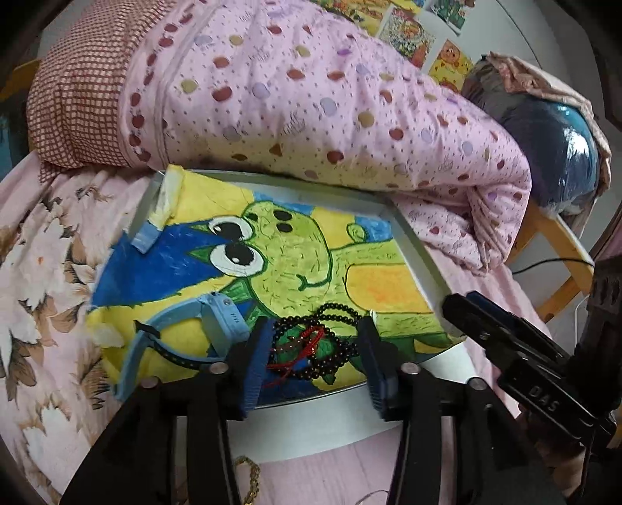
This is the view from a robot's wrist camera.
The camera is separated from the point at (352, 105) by 21.3 centimeters.
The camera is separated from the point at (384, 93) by 21.6 centimeters.
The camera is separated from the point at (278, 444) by 13.5 centimeters.
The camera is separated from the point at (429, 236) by 38.0 centimeters.
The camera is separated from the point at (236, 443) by 12.6 centimeters.
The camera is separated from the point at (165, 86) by 15.9 centimeters.
